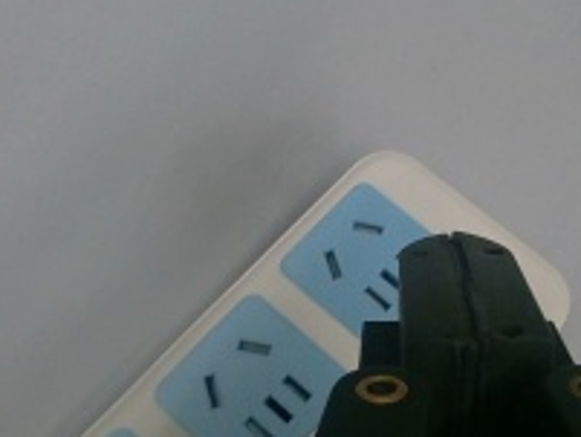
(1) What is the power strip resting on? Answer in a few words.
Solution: A plain grey surface
(2) Which would the camera see as farther away: the spot at [547, 186] or the spot at [513, 311]?
Solution: spot at [547, 186]
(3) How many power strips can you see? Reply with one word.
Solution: One
(4) Which object lies further away from the lens, the spot at [131, 209] or the power strip at [250, 383]?
Solution: spot at [131, 209]
(5) Not the pixel distance, the real one: how far is the spot at [206, 154] from the power strip at [250, 383]? Report lengths in cm.
Solution: 8.6
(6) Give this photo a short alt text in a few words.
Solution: Dark gripper over a white and blue power strip
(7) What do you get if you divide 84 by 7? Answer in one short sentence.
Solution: 84 divided by 7 is 12.
